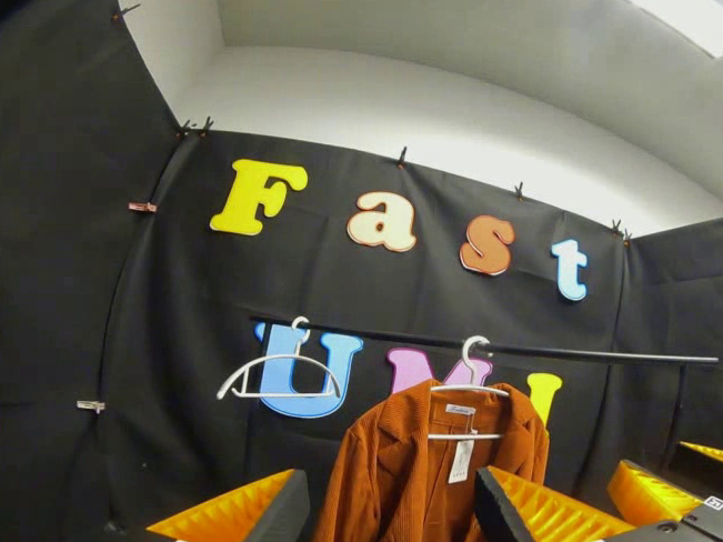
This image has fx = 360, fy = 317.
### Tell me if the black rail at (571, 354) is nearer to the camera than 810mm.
Yes

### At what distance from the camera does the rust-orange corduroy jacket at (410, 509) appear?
Approx. 404mm

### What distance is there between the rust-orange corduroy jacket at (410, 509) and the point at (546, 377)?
Approx. 849mm

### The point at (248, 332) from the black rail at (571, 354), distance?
Approx. 886mm

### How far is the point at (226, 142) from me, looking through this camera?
Approx. 1238mm

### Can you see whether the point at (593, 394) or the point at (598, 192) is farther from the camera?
The point at (598, 192)

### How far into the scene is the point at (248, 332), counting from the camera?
Approx. 1034mm

